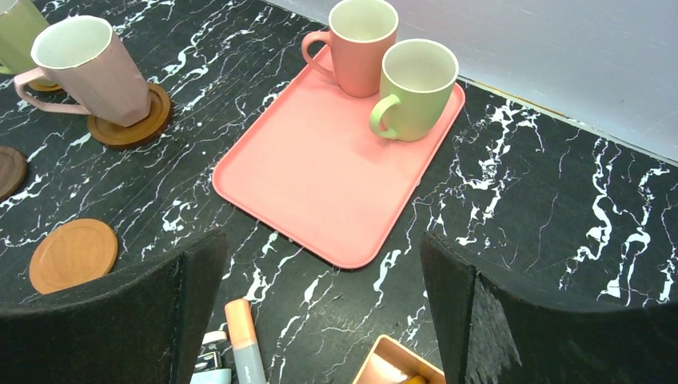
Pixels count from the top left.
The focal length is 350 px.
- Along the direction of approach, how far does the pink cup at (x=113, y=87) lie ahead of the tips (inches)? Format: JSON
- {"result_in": 10.5}
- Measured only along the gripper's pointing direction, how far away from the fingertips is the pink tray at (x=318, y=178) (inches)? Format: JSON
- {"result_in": 8.1}
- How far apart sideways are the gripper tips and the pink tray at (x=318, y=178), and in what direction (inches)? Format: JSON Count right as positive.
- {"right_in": -0.6}
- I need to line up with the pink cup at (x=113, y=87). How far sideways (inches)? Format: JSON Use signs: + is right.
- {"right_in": -9.7}
